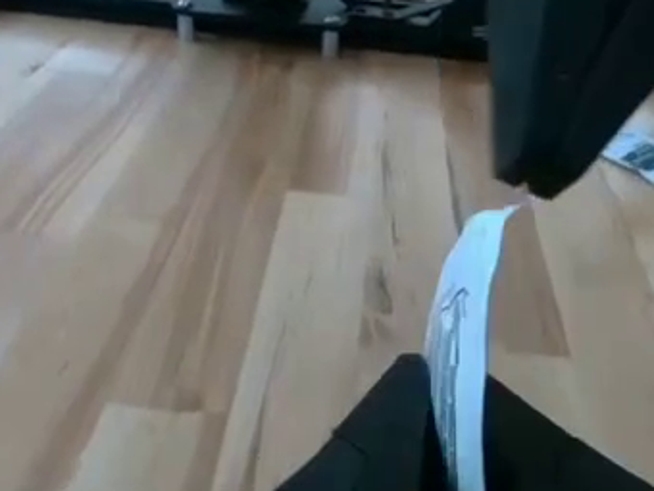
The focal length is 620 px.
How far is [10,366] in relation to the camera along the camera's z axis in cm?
23.5

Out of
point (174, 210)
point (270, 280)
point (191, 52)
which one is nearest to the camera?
point (270, 280)

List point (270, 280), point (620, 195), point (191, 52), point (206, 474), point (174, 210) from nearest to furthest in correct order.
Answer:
point (206, 474) → point (270, 280) → point (174, 210) → point (620, 195) → point (191, 52)

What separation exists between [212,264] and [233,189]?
0.061m

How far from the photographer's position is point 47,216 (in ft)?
1.002

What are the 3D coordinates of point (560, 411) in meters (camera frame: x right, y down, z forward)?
(0.089, 0.063, 0.226)

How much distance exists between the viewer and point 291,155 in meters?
0.362

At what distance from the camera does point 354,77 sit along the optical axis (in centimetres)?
45.1

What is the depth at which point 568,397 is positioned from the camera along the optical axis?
232mm

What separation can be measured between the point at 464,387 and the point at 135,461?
160 millimetres

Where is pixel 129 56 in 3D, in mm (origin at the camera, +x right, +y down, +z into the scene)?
(-135, -130, 454)

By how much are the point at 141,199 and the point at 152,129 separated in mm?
70

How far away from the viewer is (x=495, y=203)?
0.335m

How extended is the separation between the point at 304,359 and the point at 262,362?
0.016 meters

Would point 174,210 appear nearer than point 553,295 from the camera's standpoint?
No

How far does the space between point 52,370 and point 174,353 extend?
0.043 m

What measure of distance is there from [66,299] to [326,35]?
0.294 metres

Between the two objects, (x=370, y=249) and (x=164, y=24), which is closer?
(x=370, y=249)

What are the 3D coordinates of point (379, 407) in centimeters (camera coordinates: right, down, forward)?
(0.7, 2.2, 8.2)

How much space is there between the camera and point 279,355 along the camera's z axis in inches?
9.59

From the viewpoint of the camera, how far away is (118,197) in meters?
0.321

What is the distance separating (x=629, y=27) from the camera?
0.240 ft
